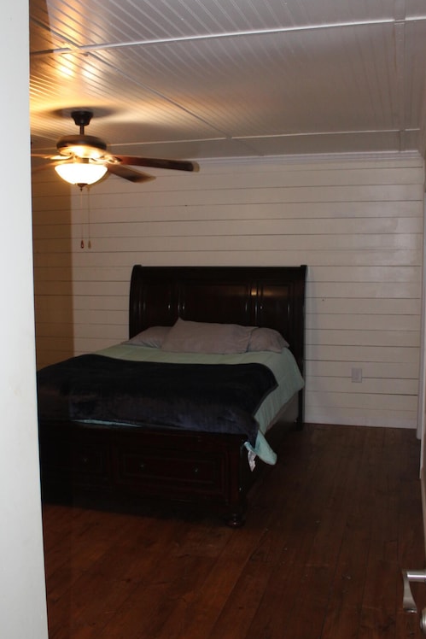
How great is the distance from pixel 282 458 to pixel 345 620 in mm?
2090

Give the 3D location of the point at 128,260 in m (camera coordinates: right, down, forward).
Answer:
(-0.83, -0.58, 6.09)

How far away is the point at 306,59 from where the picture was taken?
9.30 ft

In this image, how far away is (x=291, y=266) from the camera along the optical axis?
558cm

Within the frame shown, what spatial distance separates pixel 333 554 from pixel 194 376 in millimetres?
1416

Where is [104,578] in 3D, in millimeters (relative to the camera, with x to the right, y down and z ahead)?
(-522, 1246, 3006)

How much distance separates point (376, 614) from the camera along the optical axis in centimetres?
272

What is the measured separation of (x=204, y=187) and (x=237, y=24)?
3.37 meters

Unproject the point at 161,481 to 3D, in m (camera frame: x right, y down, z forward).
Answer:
(-0.30, 0.95, 3.68)

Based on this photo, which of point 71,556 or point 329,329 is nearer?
point 71,556

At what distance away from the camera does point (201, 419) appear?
11.8ft

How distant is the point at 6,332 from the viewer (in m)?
1.12

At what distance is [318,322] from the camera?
18.2 feet

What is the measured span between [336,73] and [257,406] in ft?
6.32

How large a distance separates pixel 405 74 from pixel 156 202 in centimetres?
322

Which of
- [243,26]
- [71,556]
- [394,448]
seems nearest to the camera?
[243,26]

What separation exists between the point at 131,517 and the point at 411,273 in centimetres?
311

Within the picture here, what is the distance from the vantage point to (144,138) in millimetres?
4803

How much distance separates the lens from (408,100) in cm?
359

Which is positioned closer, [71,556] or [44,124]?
[71,556]

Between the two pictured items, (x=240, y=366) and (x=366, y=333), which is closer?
(x=240, y=366)

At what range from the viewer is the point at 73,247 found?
6223mm

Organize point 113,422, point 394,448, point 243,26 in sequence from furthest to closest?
point 394,448
point 113,422
point 243,26
